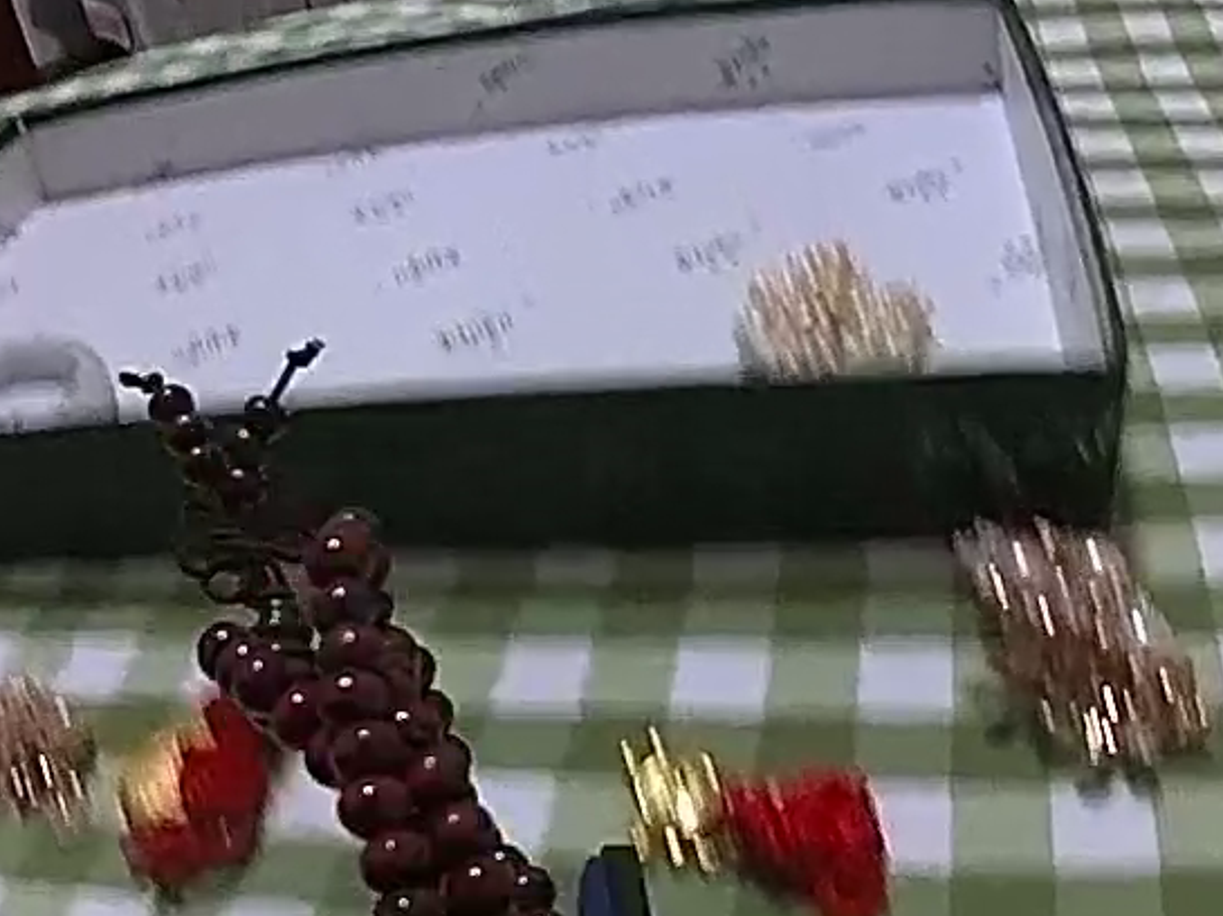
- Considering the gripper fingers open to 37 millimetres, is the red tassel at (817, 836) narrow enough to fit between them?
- yes
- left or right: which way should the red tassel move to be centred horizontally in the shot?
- left
